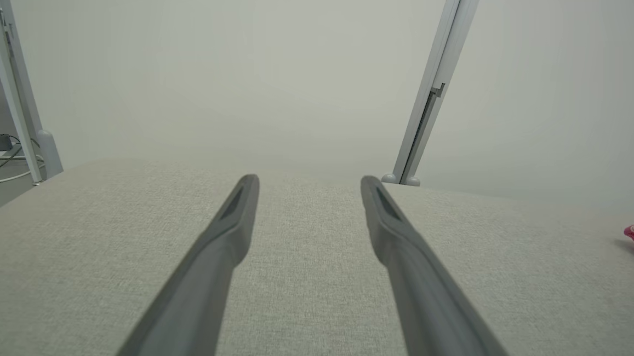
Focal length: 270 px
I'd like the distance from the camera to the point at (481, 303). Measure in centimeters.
approx. 24.7 cm

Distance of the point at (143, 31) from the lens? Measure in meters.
approx. 0.593 m

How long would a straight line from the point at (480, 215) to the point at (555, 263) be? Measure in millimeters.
approx. 103 mm

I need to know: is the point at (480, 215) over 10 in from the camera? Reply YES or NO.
YES

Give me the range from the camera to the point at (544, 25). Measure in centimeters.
approx. 56.5 cm

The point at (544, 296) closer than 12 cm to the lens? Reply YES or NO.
NO

